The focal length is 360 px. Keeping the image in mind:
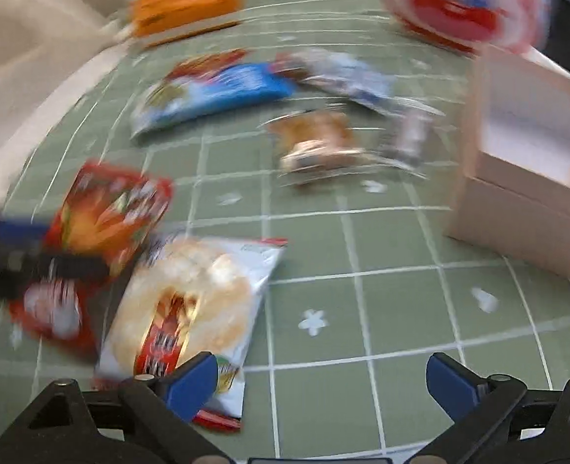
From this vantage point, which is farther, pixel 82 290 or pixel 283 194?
pixel 283 194

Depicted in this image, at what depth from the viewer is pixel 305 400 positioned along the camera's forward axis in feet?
0.549

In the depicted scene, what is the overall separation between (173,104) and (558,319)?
34.3cm

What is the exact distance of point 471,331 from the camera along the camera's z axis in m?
0.179

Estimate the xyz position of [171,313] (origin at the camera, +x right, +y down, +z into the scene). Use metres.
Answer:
(-0.058, 0.040, 0.179)

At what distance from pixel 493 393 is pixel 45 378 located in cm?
23.3

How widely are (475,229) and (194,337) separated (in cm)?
17.3

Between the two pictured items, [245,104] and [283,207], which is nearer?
[283,207]

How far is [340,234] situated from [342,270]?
0.027m

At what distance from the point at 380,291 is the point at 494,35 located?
38.3cm

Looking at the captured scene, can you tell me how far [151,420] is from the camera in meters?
0.067

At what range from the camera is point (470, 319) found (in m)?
0.183

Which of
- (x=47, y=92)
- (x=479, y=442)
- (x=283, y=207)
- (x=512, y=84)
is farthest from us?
(x=47, y=92)

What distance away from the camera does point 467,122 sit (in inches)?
9.60

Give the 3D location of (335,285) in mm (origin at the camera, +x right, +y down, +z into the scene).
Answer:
(28, 30, 205)

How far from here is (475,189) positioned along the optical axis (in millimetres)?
185

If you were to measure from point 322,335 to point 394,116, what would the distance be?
0.671ft

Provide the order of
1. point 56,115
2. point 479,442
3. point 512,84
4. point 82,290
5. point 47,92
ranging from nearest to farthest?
point 479,442 < point 82,290 < point 512,84 < point 56,115 < point 47,92

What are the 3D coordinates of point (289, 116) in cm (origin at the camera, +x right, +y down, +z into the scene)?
(0.2, -9.3, 28.8)

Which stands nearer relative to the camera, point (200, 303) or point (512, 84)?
point (200, 303)

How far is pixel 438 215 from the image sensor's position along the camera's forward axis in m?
0.232

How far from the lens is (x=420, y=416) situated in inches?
6.15

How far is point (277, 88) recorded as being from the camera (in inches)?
12.59
